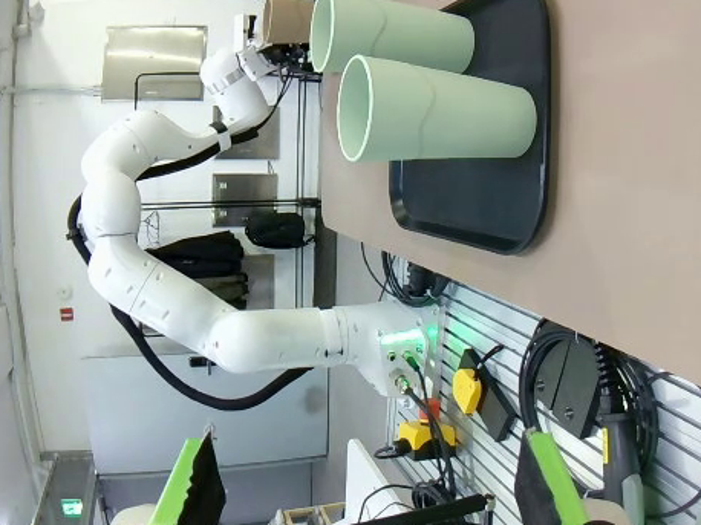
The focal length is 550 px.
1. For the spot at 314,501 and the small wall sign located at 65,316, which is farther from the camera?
spot at 314,501
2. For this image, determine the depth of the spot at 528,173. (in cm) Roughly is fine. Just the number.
48
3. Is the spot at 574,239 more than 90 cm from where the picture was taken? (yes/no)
No
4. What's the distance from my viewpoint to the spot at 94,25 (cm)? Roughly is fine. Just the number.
381
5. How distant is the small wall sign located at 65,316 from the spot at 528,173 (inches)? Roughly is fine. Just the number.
172
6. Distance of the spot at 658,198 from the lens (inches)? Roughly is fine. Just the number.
13
